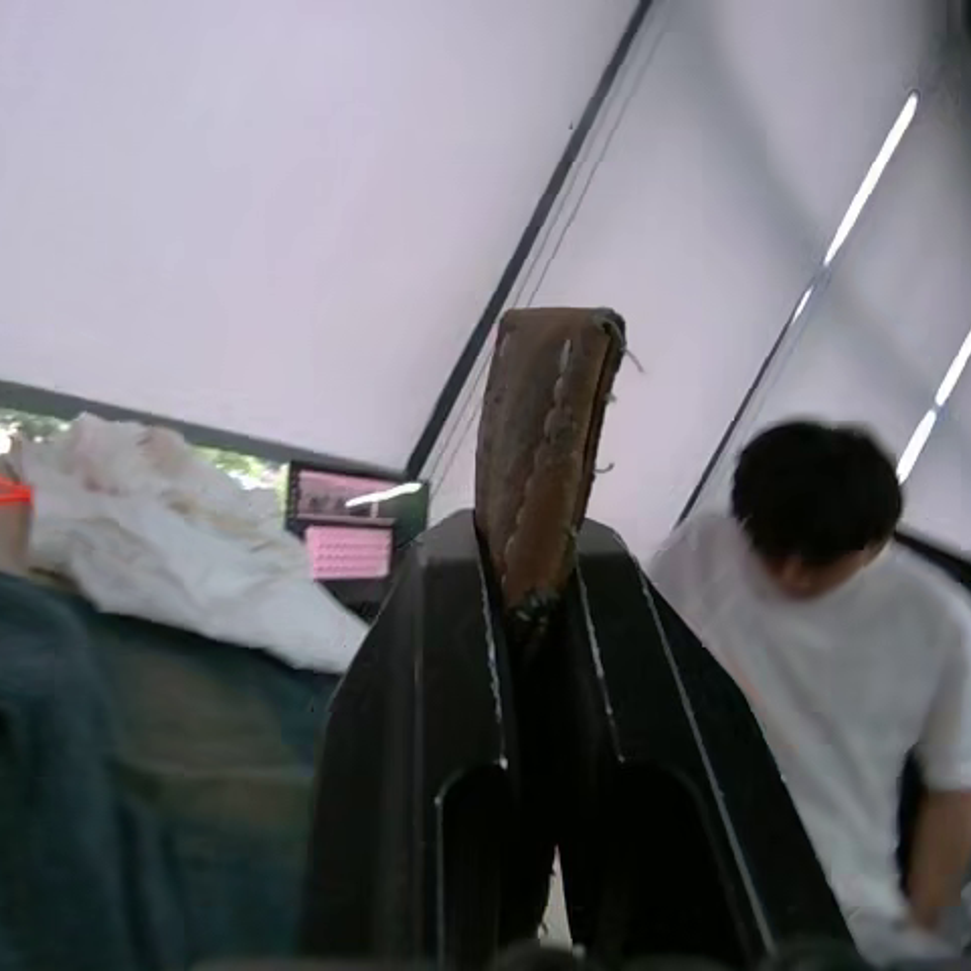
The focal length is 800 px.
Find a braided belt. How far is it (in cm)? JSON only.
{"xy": [549, 456], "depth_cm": 7.2}
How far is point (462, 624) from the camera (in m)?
0.068
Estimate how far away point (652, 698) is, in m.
0.063
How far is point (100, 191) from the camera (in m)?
0.854
